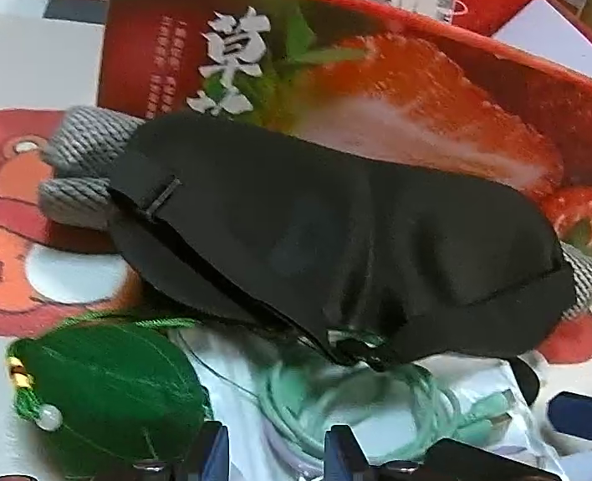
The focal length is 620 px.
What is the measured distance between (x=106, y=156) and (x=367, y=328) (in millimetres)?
137

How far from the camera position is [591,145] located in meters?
0.310

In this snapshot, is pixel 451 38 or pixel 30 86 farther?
pixel 30 86

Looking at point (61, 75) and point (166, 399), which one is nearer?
point (166, 399)

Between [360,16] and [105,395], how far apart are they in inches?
7.49

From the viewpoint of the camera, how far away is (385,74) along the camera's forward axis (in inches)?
11.19

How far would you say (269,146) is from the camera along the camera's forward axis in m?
0.270

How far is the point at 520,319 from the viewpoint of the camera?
28.0 centimetres

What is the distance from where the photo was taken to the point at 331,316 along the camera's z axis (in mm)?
251

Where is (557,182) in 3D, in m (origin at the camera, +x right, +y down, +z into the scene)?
(0.144, -0.034, 0.325)

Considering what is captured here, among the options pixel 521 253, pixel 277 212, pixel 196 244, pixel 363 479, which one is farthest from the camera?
pixel 521 253

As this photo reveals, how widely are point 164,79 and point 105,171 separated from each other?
0.051 meters

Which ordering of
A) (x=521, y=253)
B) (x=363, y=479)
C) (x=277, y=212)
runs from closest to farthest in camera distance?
(x=363, y=479)
(x=277, y=212)
(x=521, y=253)

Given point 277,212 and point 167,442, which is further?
point 277,212

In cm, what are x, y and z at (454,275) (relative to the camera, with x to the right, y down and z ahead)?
(7.4, 1.6, 28.5)

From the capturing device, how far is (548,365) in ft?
1.029

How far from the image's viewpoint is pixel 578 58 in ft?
1.311

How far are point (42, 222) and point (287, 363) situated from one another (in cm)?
14.2

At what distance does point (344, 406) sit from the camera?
244mm

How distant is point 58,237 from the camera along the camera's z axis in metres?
0.289

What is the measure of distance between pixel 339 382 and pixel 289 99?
0.434 feet

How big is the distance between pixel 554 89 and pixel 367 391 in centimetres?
17.4

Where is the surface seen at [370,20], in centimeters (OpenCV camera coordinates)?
(3.3, -9.8, 26.7)
